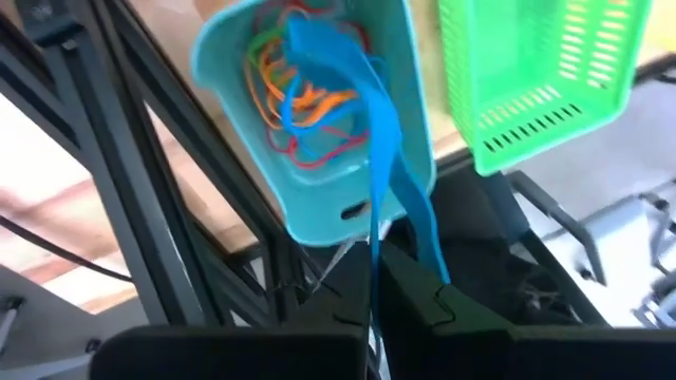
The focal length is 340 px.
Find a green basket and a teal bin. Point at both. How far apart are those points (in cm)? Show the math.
Green basket: at (541, 53), depth ≈ 25.9 cm
Teal bin: at (318, 193), depth ≈ 25.5 cm
Gap across the image ≈ 20.1 cm
Depth gap = 25.9 - 25.5 = 0.4 cm
Distance = sqrt(gap across the image^2 + depth gap^2) = sqrt(20.1^2 + 0.4^2) = 20.1 cm
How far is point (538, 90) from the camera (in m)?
0.27
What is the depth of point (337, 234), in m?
0.24
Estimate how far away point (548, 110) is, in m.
0.26
